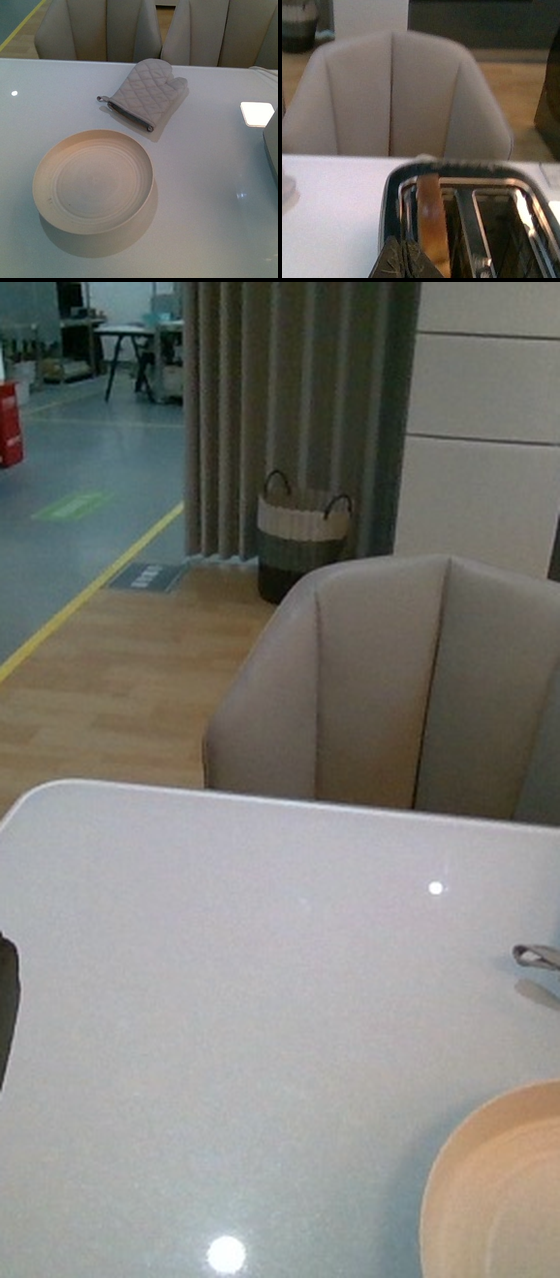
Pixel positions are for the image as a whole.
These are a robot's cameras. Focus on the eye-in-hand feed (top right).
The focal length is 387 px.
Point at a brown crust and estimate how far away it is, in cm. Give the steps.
Location: (426, 219)
Opposite edges: (419, 230), (446, 227)
Size in the image = √((446 − 419)² + (230 − 227)²) = 27 px
True size ≈ 2.0 cm
Distance from the camera = focal length × true size ÷ size in the image = 387 × 2.0 ÷ 27 = 28.7 cm
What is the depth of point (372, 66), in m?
0.860
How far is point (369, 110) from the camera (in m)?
0.883
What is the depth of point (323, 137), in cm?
85.9
